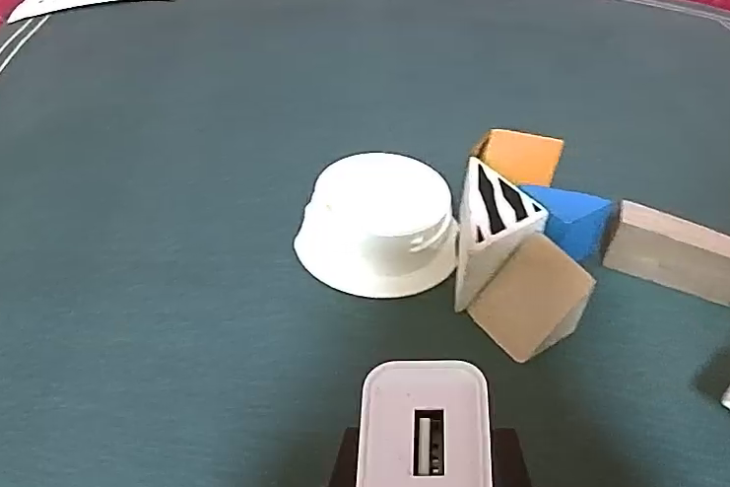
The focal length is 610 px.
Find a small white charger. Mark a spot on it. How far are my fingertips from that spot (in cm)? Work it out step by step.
Where the fingertips would meet: at (436, 450), depth ≈ 13.1 cm
Small white charger: at (424, 450), depth ≈ 9.5 cm
Forward = object depth − fingertip depth = 9.5 − 13.1 = -3.6 cm
Right of the fingertips ≈ -0.2 cm
Down from the fingertips ≈ -1.0 cm
Straight-line distance = √(forward² + right² + down²) = √((-3.6)² + (-0.2)² + (-1.0)²) = 3.7 cm
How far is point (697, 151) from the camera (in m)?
0.331
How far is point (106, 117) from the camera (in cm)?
28.1
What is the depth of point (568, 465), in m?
0.180
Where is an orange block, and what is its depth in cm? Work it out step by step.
Location: (522, 157)
Edges: (474, 149), (557, 165)
Apparent size = √((557 − 474)² + (165 − 149)²) = 85 px
Physical size ≈ 3.4 cm
Depth = focal length × physical size / apparent size = 610 × 3.4 / 85 = 24.4 cm
